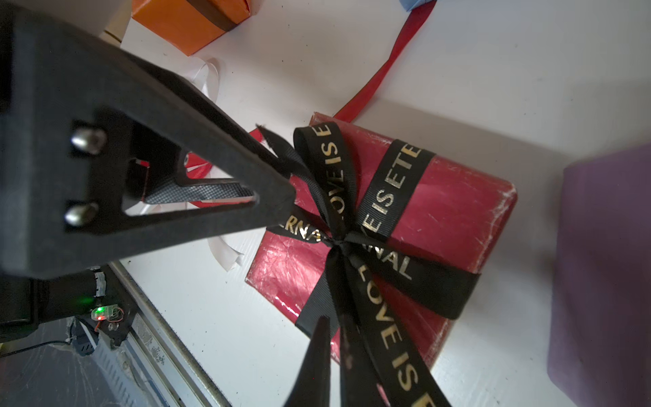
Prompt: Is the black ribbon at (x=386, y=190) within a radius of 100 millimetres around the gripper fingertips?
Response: yes

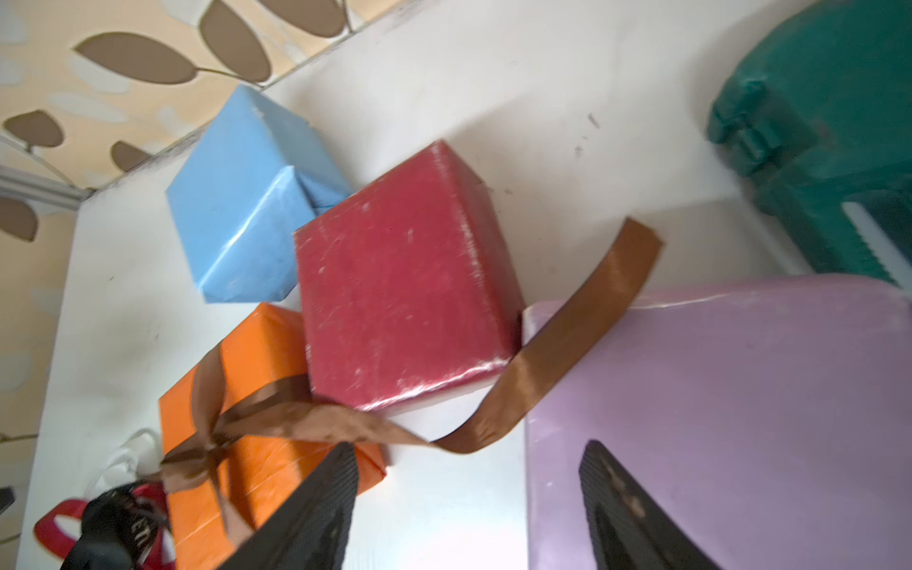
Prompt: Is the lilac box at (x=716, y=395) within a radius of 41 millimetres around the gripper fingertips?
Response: no

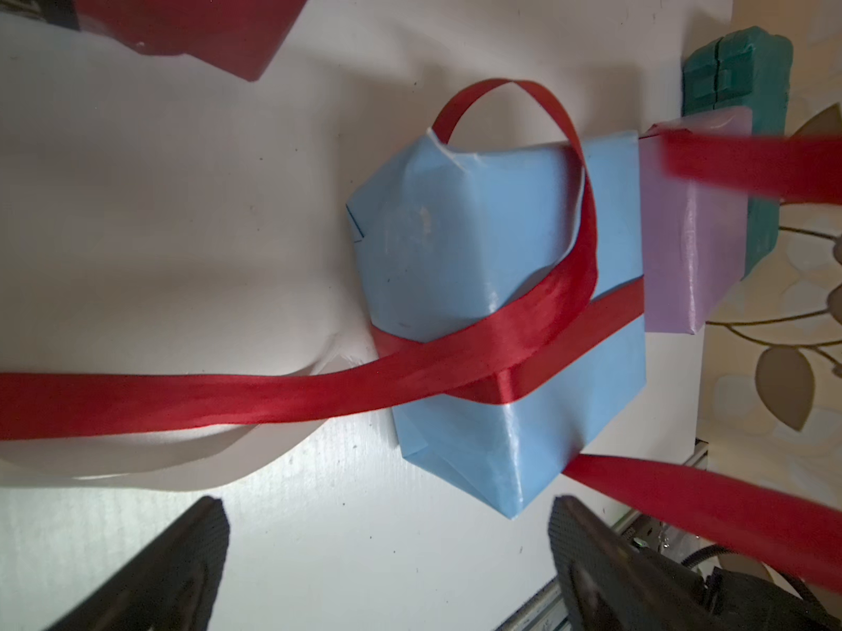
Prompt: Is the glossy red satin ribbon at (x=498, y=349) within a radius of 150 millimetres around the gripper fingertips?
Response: yes

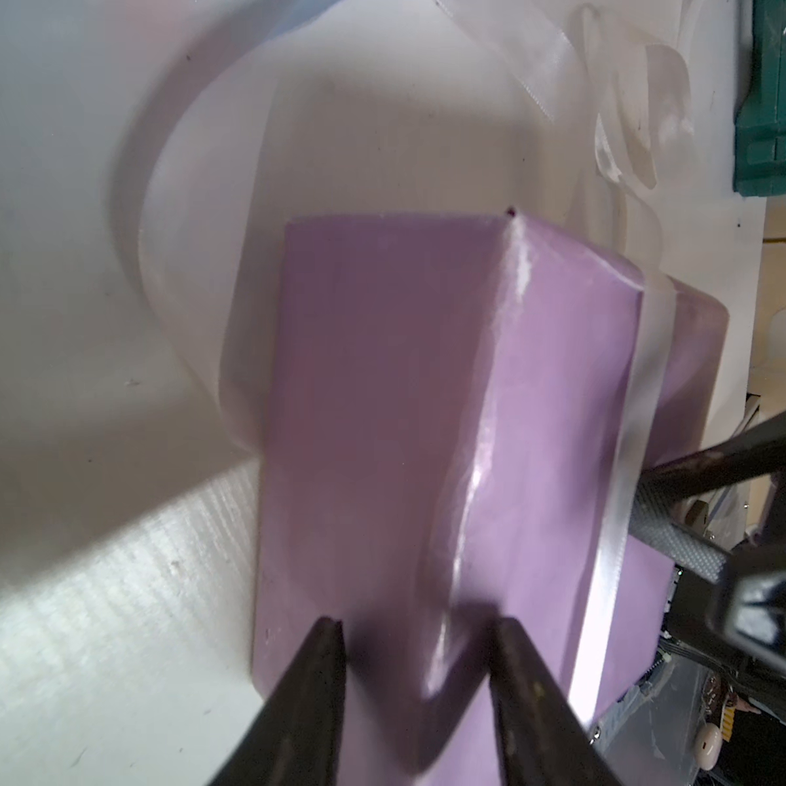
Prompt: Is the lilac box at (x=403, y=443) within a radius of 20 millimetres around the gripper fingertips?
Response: no

